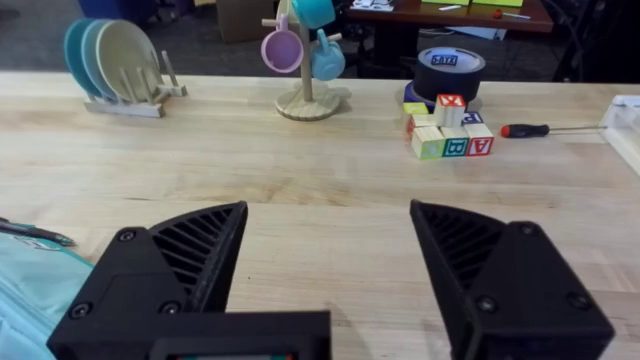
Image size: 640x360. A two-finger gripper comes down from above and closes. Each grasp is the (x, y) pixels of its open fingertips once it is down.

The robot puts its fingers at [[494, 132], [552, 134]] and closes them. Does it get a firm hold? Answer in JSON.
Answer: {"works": true}

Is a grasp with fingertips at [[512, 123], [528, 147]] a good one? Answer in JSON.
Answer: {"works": true}

